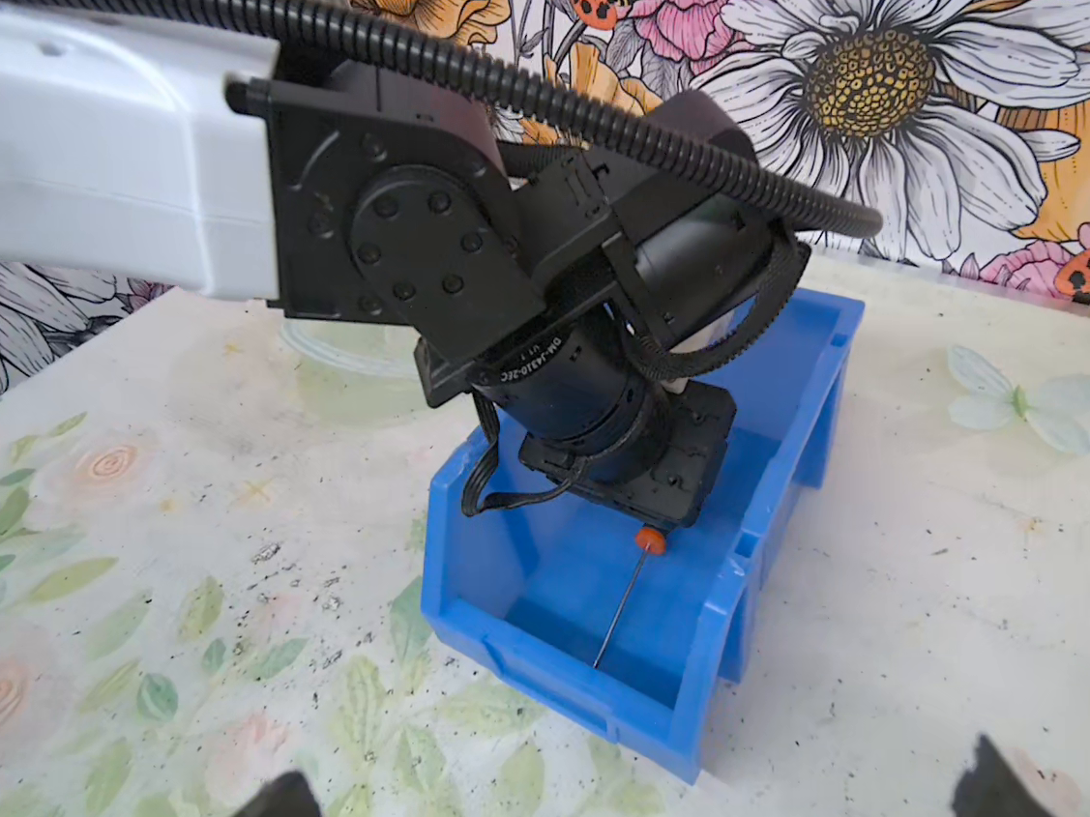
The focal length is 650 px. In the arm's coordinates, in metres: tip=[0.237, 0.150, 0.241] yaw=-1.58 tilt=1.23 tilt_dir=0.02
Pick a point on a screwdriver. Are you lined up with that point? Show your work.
Screwdriver: pixel (658, 548)
Going straight down, the gripper lands: below the image
Error right in the image ≈ -0.004 m
Error up in the image ≈ 0.196 m
Image right, in the arm's axes = (cos(yaw), sin(yaw)) = (cos(-1.58), sin(-1.58)) = (-0.009, -1.000)
Image up, in the arm's axes = (-sin(yaw), cos(yaw)) = (1.000, -0.009)
Move = error right * image right + error up * image up = -0.004 * (-0.009, -1.000) + 0.196 * (1.000, -0.009) = (0.196, 0.002) m
Target = tip + move = (0.237, 0.150) + (0.196, 0.002) = (0.433, 0.152) m
Distance to move = sqrt(0.196^2 + 0.002^2) = 0.196 m
Lined up (within 0.02 m)? 0.196 >= 0.02, so no
